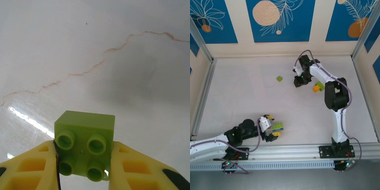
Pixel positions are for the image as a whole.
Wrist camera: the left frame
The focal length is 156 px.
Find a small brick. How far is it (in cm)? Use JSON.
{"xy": [84, 138], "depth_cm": 8.0}
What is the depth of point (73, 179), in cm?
15.9
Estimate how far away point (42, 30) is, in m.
0.131
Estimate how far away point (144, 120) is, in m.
0.127
